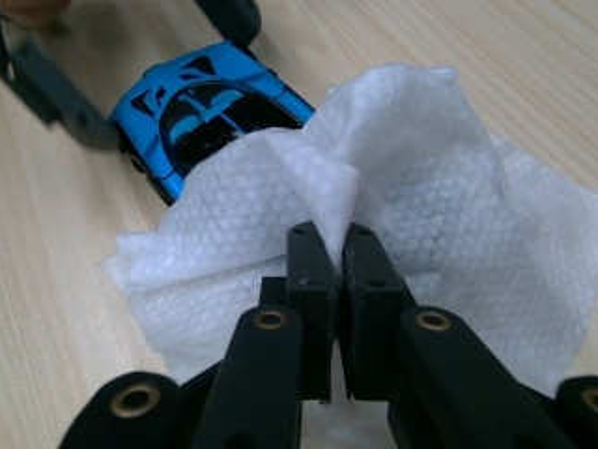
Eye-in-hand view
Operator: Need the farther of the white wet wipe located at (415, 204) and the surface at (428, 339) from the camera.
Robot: the white wet wipe located at (415, 204)
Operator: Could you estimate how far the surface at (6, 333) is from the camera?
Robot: 14.5 centimeters
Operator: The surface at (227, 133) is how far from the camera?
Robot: 15.6 centimeters
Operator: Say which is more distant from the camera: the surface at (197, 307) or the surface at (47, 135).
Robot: the surface at (47, 135)
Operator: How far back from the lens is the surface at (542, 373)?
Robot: 10.8 centimeters
